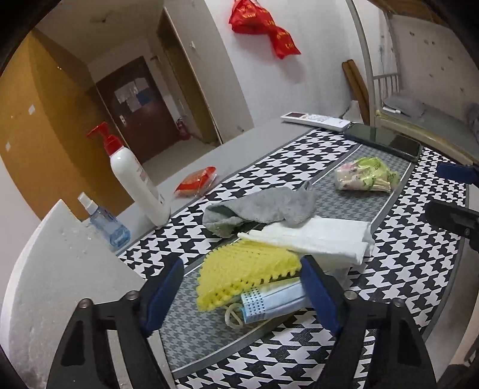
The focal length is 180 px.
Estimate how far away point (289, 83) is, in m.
1.211
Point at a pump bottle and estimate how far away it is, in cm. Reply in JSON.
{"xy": [134, 185], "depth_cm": 24.1}
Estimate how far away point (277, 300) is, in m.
0.102
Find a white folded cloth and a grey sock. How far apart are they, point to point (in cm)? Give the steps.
White folded cloth: at (323, 239), depth ≈ 14.2 cm
Grey sock: at (263, 206), depth ≈ 22.8 cm
Gap in the image plane ≈ 5.0 cm
Depth gap = 22.8 - 14.2 = 8.6 cm
Straight-line distance = √(gap in the image plane² + depth gap²) = √(5.0² + 8.6²) = 9.9 cm
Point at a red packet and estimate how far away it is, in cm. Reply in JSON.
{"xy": [196, 181], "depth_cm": 31.9}
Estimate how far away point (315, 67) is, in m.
1.228
